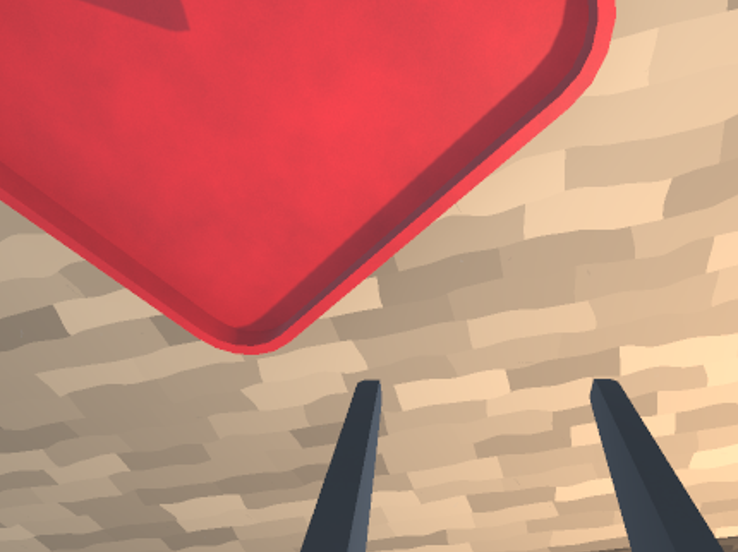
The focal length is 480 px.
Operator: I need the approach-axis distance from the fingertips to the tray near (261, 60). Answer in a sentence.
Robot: The tray lies ahead of the gripper tips, along the gripper axis, by 142 mm.
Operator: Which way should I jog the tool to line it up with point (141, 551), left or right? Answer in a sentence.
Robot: To center on point (141, 551), the arm must translate left.
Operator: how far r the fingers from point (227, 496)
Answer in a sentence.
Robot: The distance separating point (227, 496) from the fingertips is 335 mm.
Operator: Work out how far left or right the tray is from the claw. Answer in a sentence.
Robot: The left/right displacement of the tray relative to the tool tip is 85 mm to the left.
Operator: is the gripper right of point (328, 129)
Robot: Yep
